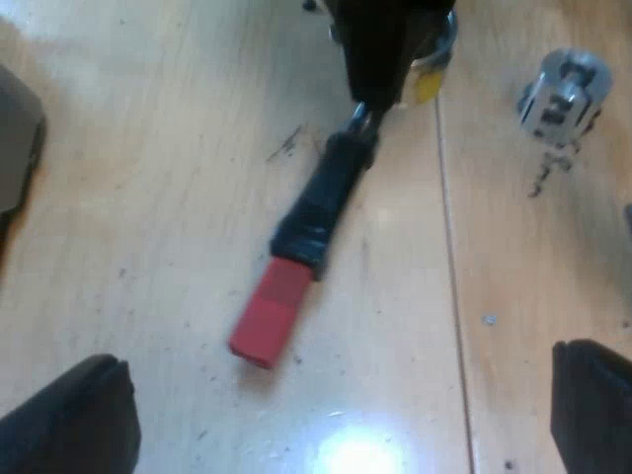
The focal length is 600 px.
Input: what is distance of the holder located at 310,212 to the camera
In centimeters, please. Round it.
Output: 29
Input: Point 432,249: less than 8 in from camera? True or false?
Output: False.
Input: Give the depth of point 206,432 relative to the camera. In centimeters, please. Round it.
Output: 28
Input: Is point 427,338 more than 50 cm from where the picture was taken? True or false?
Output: False.
